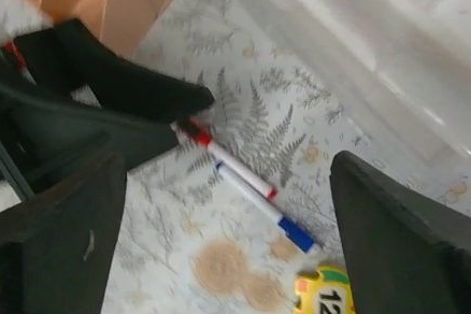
Operator: What sign is the yellow owl eraser's horizontal offset from centre if rightward counts as positive, negative or positive?
Robot: positive
Operator: Viewing the camera frame correctly, on which side of the gripper is the yellow owl eraser, left or right?
Robot: right
